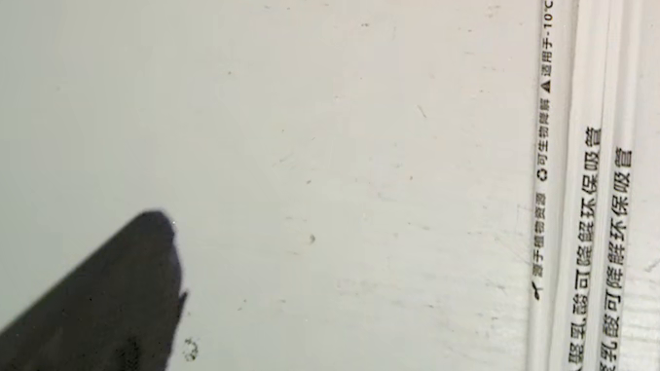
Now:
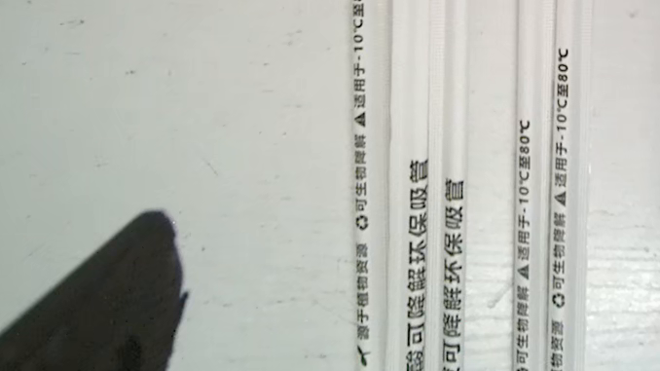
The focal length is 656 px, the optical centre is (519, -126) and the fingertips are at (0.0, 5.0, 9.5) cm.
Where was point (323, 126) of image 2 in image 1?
[513, 87]
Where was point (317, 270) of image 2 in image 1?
[500, 211]
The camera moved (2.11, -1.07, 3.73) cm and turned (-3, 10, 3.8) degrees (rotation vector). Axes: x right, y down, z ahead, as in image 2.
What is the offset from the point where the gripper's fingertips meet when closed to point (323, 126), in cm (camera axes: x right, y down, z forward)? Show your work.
In image 1: (513, 87)
Lens distortion: small
Without the rotation = (513, 87) rotated by (3, -10, -3.8) degrees = (411, 56)
Parallax in x = 411 - 323 = 88 px
Pixels from centre = 411 - 519 = -108 px
Depth = (focal length * move right - pixels from centre * move ahead) / parallax = (656 * 2.11 - (-108) * 3.73) / 88 = (1384.16 - (-402.84)) / 88 = 1787 / 88 = 20.3 cm
Right of the camera: about -6.0 cm
Down from the camera: about 7.3 cm
Offset = (right, down, depth) - fingertips = (-6.0, 7.3, 20.3) - (0.0, 5.0, 9.5) = (-6.0, 2.3, 10.8) cm
Between the fingers? no
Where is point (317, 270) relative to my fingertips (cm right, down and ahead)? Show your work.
In image 1: (500, 211)
Lens distortion: small
Without the rotation = (500, 211) rotated by (3, -10, -3.8) degrees = (407, 178)
Parallax in y = 178 - 270 = -92 px
Pixels from centre = 178 - (-126) = 304 px
Depth = (focal length * move down - pixels from centre * move ahead) / parallax = (656 * (-1.07) - 304 * 3.73) / (-92) = (-701.92 - 1133.92) / (-92) = -1835.84 / (-92) = 20.0 cm
Right of the camera: about -6.1 cm
Down from the camera: about 11.4 cm
Offset = (right, down, depth) - fingertips = (-6.1, 11.4, 20.0) - (0.0, 5.0, 9.5) = (-6.1, 6.4, 10.5) cm
Between the fingers? no
